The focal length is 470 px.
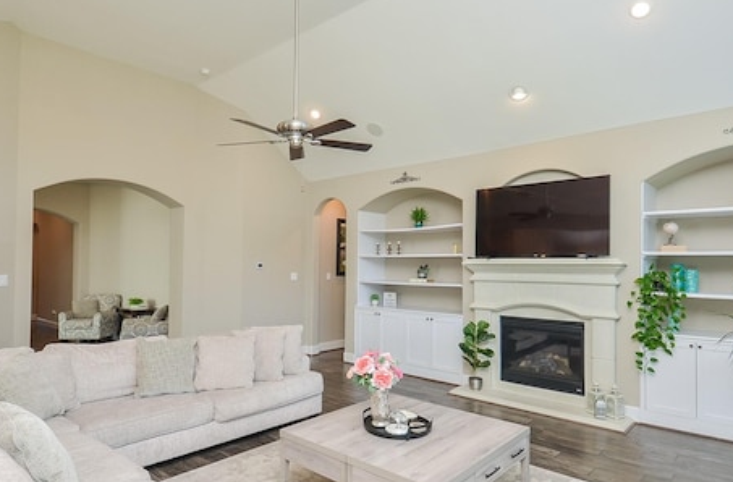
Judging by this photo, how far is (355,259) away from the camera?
695 centimetres

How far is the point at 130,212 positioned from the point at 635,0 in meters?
8.86

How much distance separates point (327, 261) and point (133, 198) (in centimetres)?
424

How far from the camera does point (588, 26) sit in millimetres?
3977

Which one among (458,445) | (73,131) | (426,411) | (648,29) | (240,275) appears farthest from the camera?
(240,275)

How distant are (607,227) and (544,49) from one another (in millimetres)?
1752

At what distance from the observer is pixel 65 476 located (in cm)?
174

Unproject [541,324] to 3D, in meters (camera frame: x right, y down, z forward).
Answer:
(1.89, 0.92, 5.02)

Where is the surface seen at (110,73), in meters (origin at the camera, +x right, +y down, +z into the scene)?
(-3.08, -1.99, 5.82)

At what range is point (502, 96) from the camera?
16.0 feet

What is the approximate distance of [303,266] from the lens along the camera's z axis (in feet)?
25.2

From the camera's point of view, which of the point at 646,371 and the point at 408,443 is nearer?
the point at 408,443

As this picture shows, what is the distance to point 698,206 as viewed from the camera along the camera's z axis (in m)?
4.58

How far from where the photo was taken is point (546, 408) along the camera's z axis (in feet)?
15.4

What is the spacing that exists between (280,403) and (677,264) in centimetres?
409

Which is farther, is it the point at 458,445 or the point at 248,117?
the point at 248,117

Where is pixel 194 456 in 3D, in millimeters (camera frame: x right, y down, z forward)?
(-1301, 1644, 3419)

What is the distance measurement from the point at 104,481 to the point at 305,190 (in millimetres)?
6013

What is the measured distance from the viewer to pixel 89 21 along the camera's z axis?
4912 mm

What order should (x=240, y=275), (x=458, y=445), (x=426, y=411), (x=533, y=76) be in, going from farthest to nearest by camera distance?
(x=240, y=275) → (x=533, y=76) → (x=426, y=411) → (x=458, y=445)

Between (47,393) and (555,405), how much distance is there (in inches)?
175

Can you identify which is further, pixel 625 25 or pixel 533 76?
pixel 533 76

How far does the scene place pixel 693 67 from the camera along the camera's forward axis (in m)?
3.94
